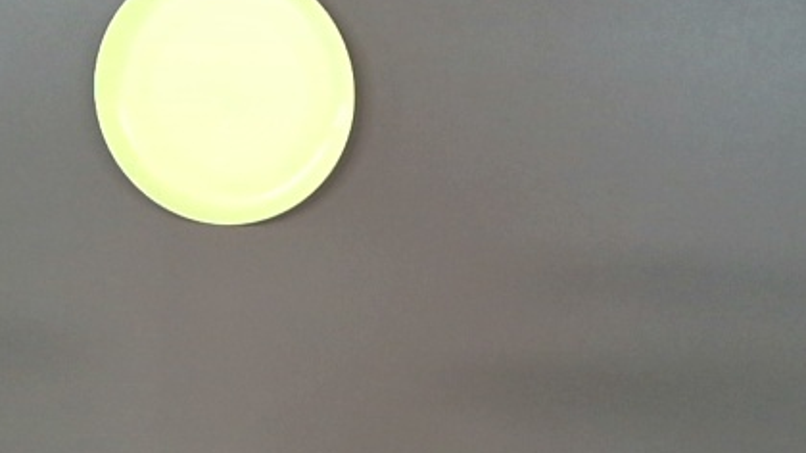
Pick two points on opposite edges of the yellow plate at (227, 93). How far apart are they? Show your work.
Real size: about 18.3 cm
Opposite edges: (133, 181), (314, 1)
Size in the image = sqrt((314 - 133)^2 + (181 - 1)^2) = 255 px
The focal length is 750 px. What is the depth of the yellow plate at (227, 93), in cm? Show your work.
Depth = focal length * real size / size in the image = 750 * 18.3 / 255 = 53.8 cm
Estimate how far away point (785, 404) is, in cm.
59.7
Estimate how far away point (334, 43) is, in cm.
52.0
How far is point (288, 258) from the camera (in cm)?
57.3
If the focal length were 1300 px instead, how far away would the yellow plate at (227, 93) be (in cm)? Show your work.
Depth = focal length * real size / size in the image = 1300 * 18.3 / 255 = 93.3 cm
